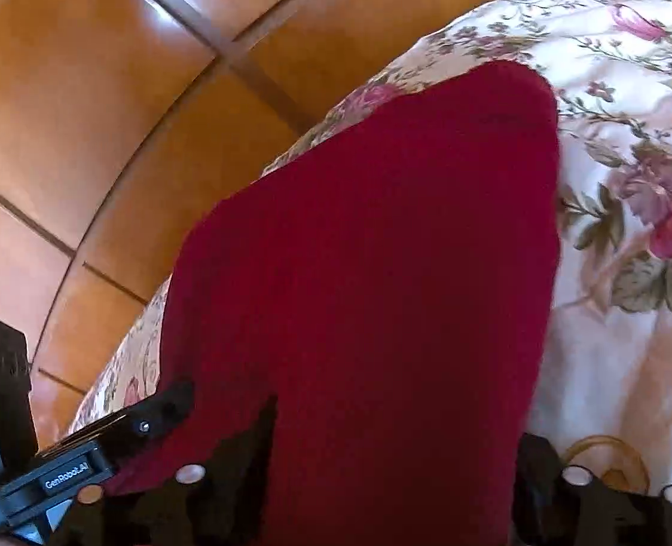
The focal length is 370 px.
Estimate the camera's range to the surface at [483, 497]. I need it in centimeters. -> 6.9
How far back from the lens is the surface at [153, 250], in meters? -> 0.513
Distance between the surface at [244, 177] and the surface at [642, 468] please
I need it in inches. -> 19.3
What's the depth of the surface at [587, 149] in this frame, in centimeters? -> 13.3
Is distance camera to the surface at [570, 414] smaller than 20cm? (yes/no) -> Yes
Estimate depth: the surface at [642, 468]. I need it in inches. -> 2.4
